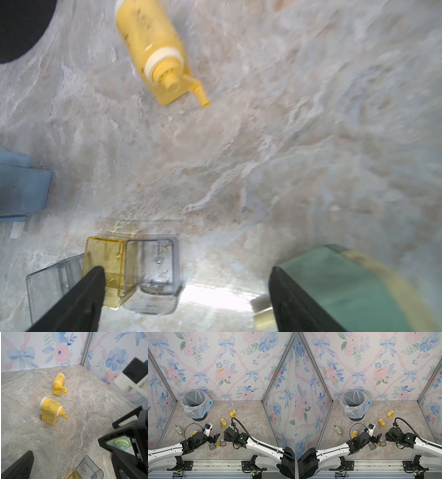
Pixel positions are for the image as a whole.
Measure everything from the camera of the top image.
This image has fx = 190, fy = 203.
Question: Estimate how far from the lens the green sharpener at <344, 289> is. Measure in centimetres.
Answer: around 12.8 centimetres

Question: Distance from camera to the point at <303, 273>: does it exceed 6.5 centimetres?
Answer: yes

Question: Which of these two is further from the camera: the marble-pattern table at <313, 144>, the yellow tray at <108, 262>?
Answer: the marble-pattern table

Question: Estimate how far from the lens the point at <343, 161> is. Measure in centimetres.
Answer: around 21.4 centimetres

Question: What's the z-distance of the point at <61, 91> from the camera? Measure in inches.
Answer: around 9.5 inches

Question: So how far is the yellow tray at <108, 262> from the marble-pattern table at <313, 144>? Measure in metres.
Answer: around 0.240 metres

